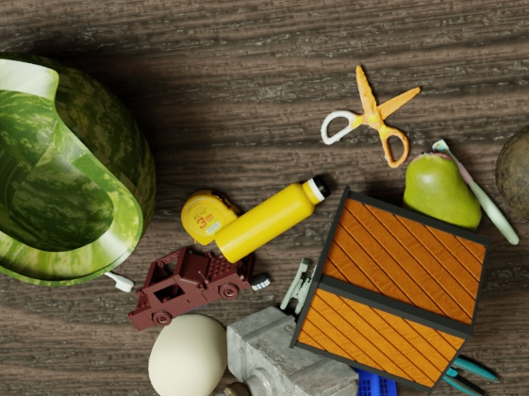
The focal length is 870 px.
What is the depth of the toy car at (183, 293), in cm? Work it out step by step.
Edges: (127, 315), (253, 265)
Physical span parallel to the image plane ≈ 17.0 cm
Span in pixels = √((253 − 127)² + (315 − 265)²) = 136 px
Depth = focal length × physical span ÷ span in pixels = 870 × 17.0 ÷ 136 = 108.8 cm
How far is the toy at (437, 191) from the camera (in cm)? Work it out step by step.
Edges: (403, 199), (477, 199)
Physical span parallel to the image plane ≈ 8.4 cm
Span in pixels = 477 − 403 = 74 px
Depth = focal length × physical span ÷ span in pixels = 870 × 8.4 ÷ 74 = 98.8 cm
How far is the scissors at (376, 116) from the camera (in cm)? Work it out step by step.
Edges: (323, 121), (409, 151)
Physical span parallel to the image plane ≈ 10.3 cm
Span in pixels = √((409 − 323)² + (151 − 121)²) = 91 px
Depth = focal length × physical span ÷ span in pixels = 870 × 10.3 ÷ 91 = 98.5 cm
